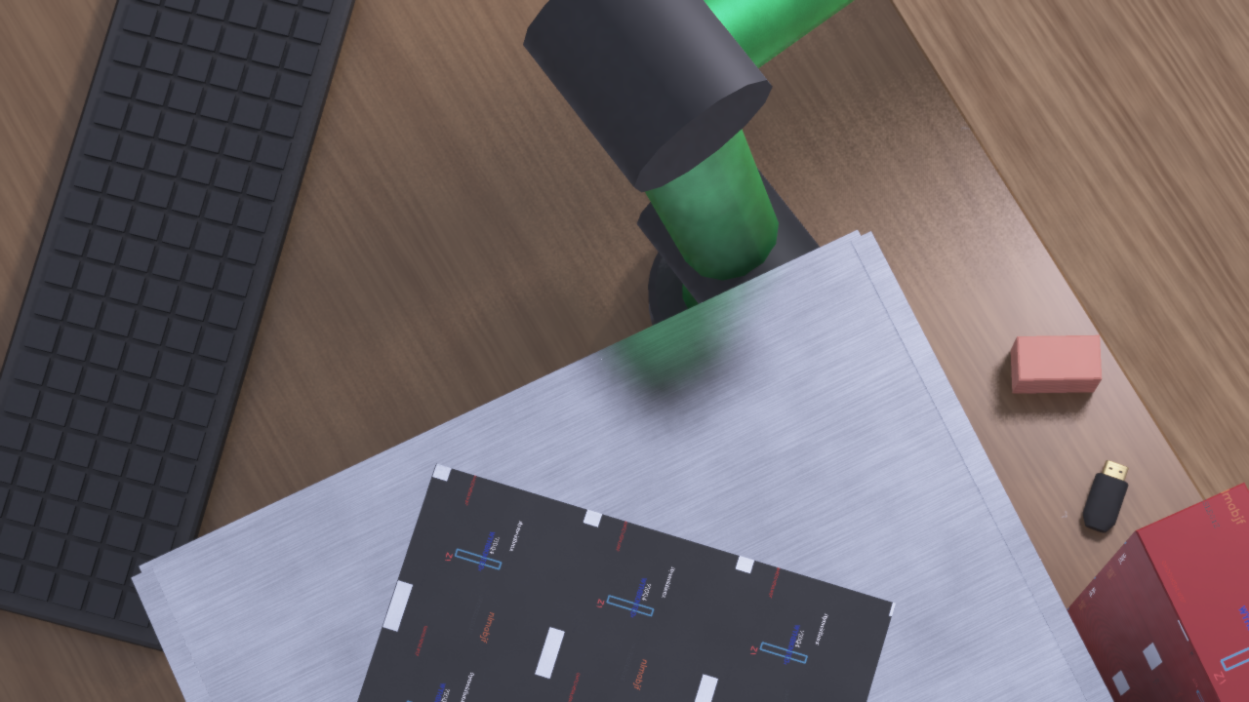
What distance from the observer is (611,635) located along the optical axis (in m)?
1.355

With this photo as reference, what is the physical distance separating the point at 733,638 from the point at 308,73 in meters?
0.500

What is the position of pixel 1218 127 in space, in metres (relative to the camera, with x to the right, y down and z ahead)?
(0.485, -0.183, 2.463)

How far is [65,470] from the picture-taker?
5.405 feet

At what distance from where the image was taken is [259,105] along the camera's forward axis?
169.3 centimetres

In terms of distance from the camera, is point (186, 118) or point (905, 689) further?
point (186, 118)

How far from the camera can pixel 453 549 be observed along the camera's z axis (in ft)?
4.480

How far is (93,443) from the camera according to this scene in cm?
165.1

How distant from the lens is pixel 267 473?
5.454 feet

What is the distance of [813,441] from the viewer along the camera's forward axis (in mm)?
1388

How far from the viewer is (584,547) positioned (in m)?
1.365

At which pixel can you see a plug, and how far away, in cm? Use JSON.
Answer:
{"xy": [1106, 497], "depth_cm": 163.8}

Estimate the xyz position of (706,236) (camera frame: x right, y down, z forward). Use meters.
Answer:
(0.038, -0.053, 1.402)

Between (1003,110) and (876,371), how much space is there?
3.646ft

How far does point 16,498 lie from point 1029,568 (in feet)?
1.916

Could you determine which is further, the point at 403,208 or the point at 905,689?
the point at 403,208

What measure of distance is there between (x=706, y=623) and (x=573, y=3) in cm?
32.9
